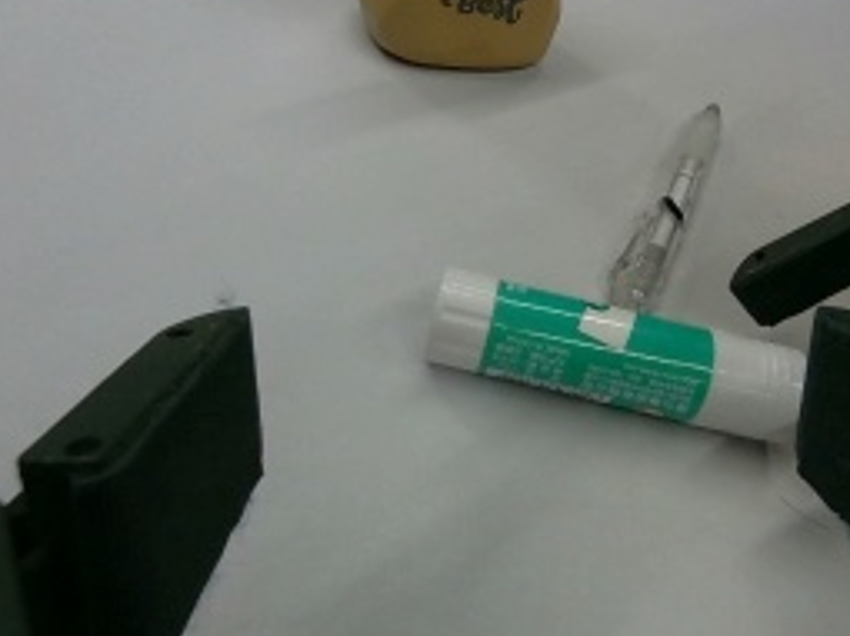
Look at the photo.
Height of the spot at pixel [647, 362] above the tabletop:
0.02 meters
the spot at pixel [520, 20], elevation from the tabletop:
0.03 meters
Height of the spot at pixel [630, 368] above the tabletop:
0.02 meters
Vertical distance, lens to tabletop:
0.15 meters
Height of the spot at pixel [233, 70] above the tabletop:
0.00 meters
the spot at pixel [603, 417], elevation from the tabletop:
0.00 meters
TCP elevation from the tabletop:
0.07 meters
